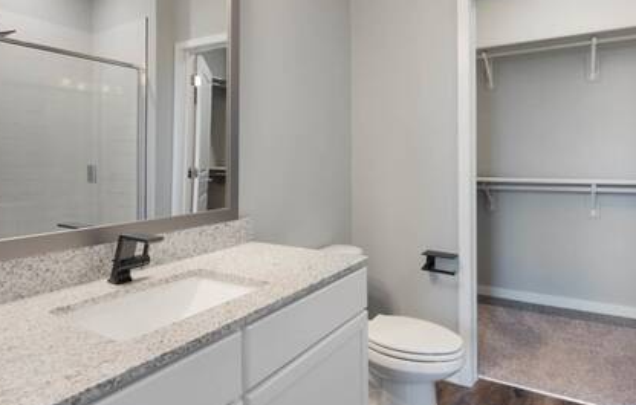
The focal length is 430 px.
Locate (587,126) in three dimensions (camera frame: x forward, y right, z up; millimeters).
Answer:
(2935, 1892, 542)

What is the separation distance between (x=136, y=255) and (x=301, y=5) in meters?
1.42

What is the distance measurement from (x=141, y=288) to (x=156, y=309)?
0.08m

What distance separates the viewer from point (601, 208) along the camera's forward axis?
2958 mm

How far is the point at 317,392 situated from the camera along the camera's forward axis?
4.17 ft

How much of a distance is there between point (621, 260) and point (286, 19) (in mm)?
2710

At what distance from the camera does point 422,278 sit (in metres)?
2.37

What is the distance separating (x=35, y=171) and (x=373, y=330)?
1430mm

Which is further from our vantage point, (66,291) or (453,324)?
(453,324)

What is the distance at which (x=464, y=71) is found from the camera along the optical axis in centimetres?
211

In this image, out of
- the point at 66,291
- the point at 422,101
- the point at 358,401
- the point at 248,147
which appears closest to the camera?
the point at 66,291

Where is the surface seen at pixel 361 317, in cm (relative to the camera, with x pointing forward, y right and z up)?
(149, 15, -38)

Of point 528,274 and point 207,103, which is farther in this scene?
point 528,274

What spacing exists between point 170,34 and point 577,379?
248 cm

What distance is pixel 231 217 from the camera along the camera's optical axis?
5.68ft

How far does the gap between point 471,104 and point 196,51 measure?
1.37 meters

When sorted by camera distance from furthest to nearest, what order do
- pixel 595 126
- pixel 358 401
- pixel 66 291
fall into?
1. pixel 595 126
2. pixel 358 401
3. pixel 66 291

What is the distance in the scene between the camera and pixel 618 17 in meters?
2.53

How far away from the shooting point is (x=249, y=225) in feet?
5.99

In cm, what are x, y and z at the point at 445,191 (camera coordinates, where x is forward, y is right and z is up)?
(225, 67, 6)

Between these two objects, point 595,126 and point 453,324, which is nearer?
point 453,324

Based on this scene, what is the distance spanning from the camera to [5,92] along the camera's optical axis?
1070 mm

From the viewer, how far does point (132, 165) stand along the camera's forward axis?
1.40 meters
